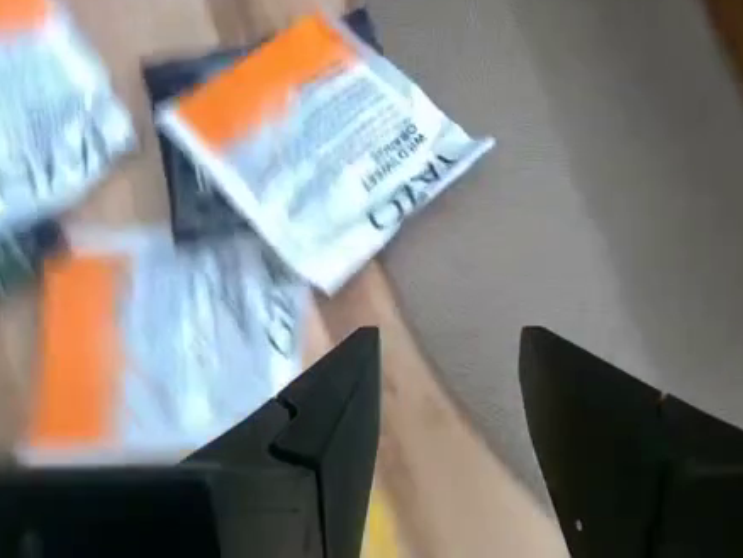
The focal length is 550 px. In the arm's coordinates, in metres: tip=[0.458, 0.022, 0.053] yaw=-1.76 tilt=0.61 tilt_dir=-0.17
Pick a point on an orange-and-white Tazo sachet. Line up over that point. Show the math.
Orange-and-white Tazo sachet: pixel (326, 148)
Spot straight below the gripper: (443, 363)
Offset right in the image ~ -0.034 m
Offset up in the image ~ 0.063 m
Image right, in the arm's axes = (cos(yaw), sin(yaw)) = (cos(-1.76), sin(-1.76)) = (-0.188, -0.982)
Image up, in the arm's axes = (-sin(yaw), cos(yaw)) = (0.982, -0.188)
Move = offset right * image right + offset up * image up = -0.034 * (-0.188, -0.982) + 0.063 * (0.982, -0.188) = (0.068, 0.022) m
New position = tip + move = (0.458, 0.022) + (0.068, 0.022) = (0.526, 0.044) m
Length of the move = sqrt(0.068**2 + 0.022**2) = 0.071 m
Lined up before moving (within 0.02 m)? 0.071 >= 0.02, so no
